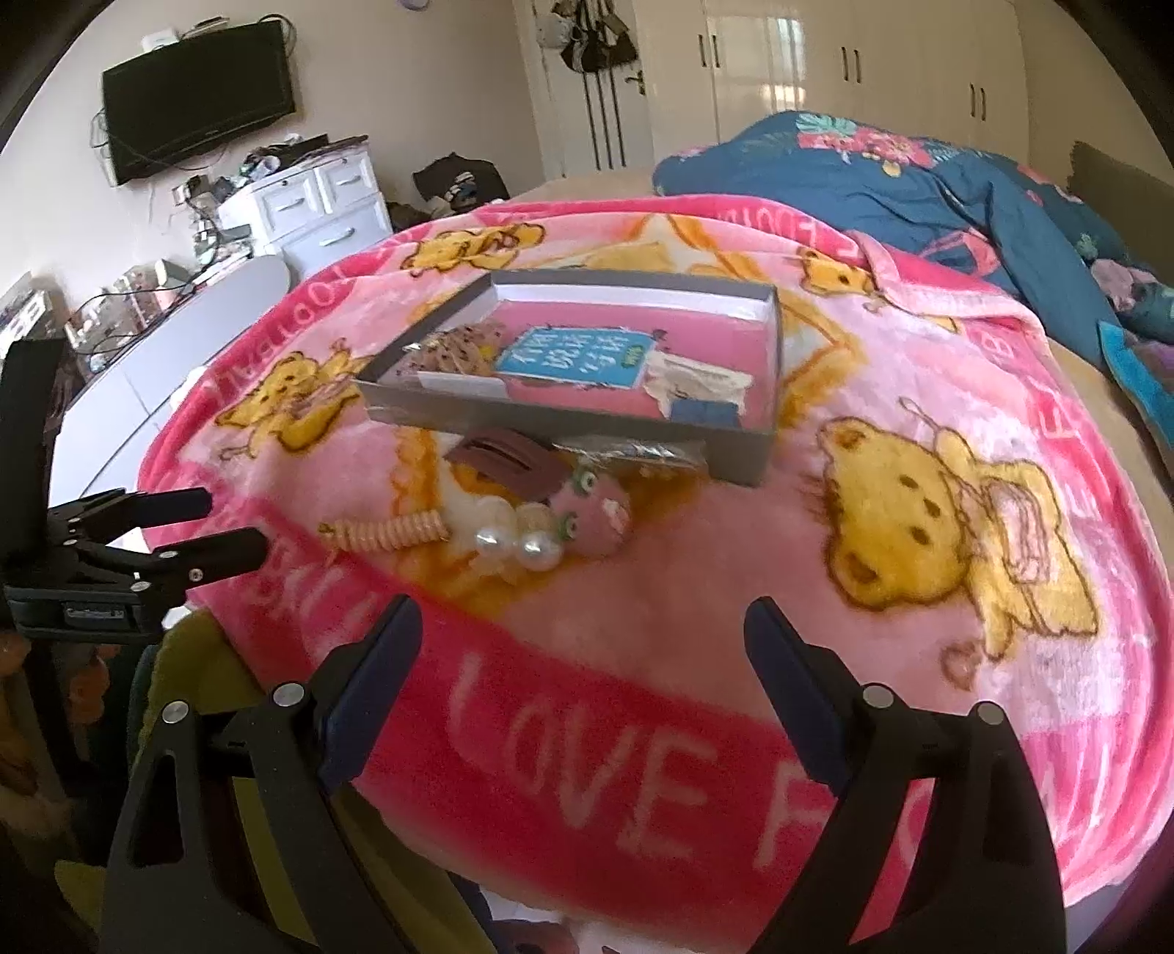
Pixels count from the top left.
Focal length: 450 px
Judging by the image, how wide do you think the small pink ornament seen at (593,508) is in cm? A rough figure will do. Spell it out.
Four centimetres.
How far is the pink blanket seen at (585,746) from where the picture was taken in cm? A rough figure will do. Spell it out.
Sixteen centimetres.
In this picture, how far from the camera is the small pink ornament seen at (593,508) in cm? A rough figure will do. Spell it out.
Twenty-one centimetres.
